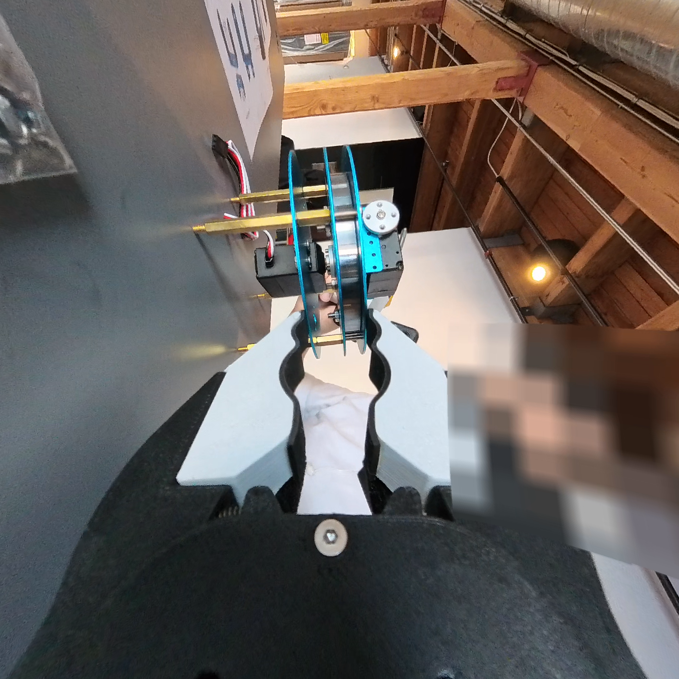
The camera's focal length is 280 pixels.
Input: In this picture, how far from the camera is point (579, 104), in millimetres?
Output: 1771
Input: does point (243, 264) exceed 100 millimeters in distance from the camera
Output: yes
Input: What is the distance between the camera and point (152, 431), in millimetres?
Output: 91
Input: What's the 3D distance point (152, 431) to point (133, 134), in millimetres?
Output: 98
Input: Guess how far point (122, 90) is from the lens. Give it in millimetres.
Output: 93
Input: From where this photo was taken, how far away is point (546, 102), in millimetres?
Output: 2025
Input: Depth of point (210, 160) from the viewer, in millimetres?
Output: 160
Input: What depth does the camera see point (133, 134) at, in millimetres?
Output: 95
